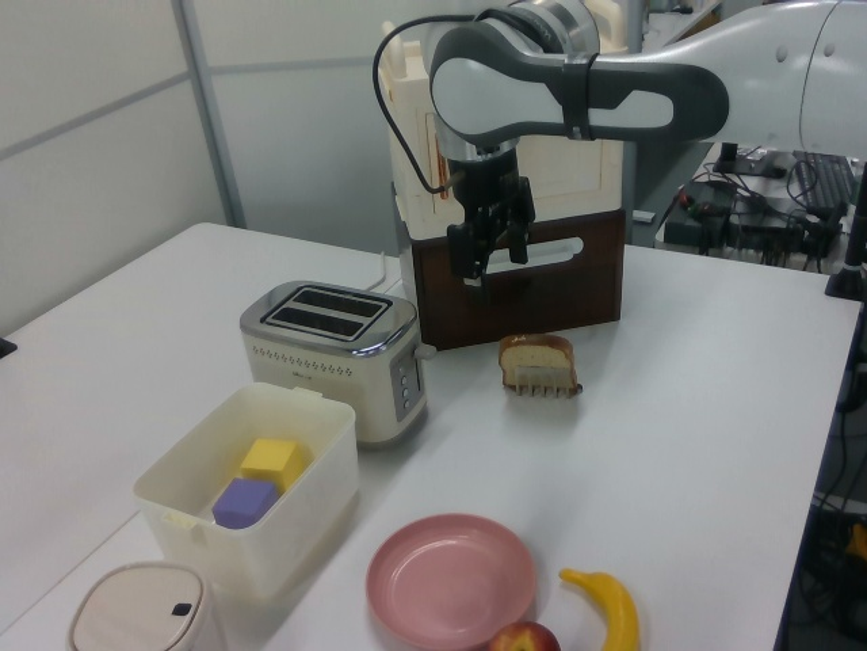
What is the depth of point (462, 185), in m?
0.88
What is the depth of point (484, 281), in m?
0.92
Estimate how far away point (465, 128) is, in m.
0.72
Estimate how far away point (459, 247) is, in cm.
88.7
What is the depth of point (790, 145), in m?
0.63
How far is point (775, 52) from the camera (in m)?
0.59
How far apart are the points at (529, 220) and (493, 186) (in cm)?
12.5
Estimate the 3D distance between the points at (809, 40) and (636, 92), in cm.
12.3
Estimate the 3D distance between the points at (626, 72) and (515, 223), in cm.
33.6
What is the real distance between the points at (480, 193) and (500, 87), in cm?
20.6
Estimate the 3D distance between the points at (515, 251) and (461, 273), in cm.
12.3
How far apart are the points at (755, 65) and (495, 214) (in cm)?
35.8
